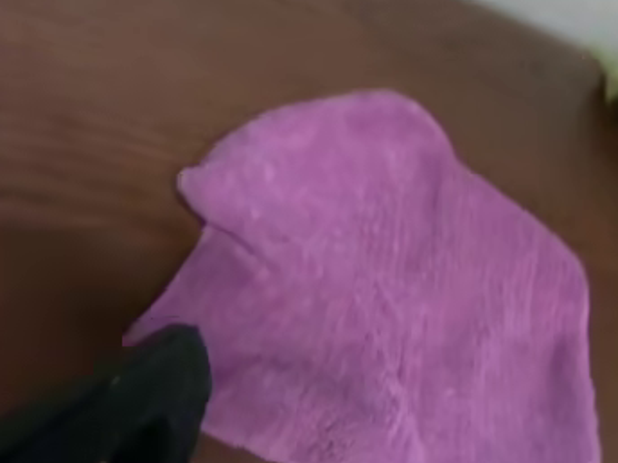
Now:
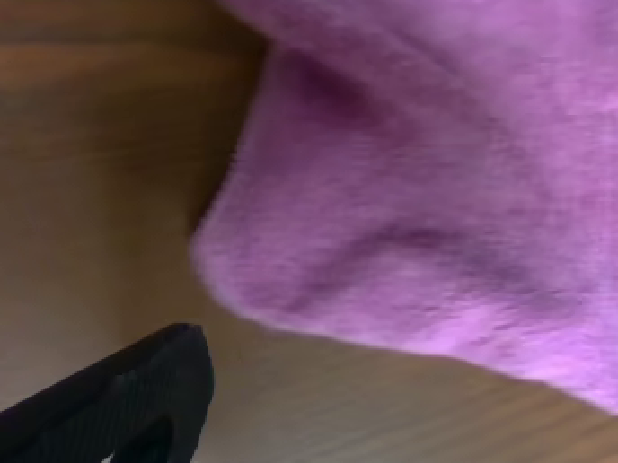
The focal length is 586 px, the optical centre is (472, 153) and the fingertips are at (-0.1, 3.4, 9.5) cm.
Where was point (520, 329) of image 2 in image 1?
[343, 433]
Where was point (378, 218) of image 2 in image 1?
[250, 349]
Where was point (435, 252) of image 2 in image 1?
[287, 373]
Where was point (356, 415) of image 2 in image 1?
out of view
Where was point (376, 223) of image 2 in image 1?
[248, 352]
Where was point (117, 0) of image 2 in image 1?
[115, 193]
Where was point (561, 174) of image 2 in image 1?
[381, 348]
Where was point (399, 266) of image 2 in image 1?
[262, 378]
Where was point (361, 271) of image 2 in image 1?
[236, 379]
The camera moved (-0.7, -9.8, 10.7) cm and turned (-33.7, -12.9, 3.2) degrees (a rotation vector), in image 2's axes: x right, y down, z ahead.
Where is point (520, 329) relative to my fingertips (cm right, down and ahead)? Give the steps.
In image 1: (343, 433)
Lens distortion: small
Corrected for the turn = (343, 433) rotated by (33.7, 12.9, -3.2) degrees = (491, 68)
Shift in y = 68 − 329 = -261 px
Pixels from centre = 68 − 153 = -85 px
Depth = (focal length × move down − pixels from centre × move ahead) ÷ shift = (586 × (-9.8) − (-85) × 10.7) ÷ (-261) = (-5742.8 − (-909.5)) ÷ (-261) = -4833.3 ÷ (-261) = 18.5 cm
Right of the camera = (x − centre x) × depth ÷ focal length = (520 − 472) × 18.5 ÷ 586 = 1.5 cm
Down from the camera = (y − centre y) × depth ÷ focal length = (329 − 153) × 18.5 ÷ 586 = 5.6 cm
From the fingertips = (right, down, depth) − fingertips = (1.5, 5.6, 18.5) − (-0.1, 3.4, 9.5) = (1.6, 2.2, 9.0) cm
Is that point where the fingertips would close? no
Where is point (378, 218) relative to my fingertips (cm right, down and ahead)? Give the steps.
In image 1: (250, 349)
Lens distortion: small
Corrected for the turn = (250, 349) rotated by (33.7, 12.9, -3.2) degrees = (398, -1)
Shift in y = -1 − 218 = -219 px
Pixels from centre = -1 − 153 = -154 px
Depth = (focal length × move down − pixels from centre × move ahead) ÷ shift = (586 × (-9.8) − (-154) × 10.7) ÷ (-219) = (-5742.8 − (-1647.8)) ÷ (-219) = -4095 ÷ (-219) = 18.7 cm
Right of the camera = (x − centre x) × depth ÷ focal length = (378 − 472) × 18.7 ÷ 586 = -3.0 cm
Down from the camera = (y − centre y) × depth ÷ focal length = (218 − 153) × 18.7 ÷ 586 = 2.1 cm
From the fingertips = (right, down, depth) − fingertips = (-3.0, 2.1, 18.7) − (-0.1, 3.4, 9.5) = (-2.9, -1.3, 9.2) cm
Is that point where the fingertips would close? no
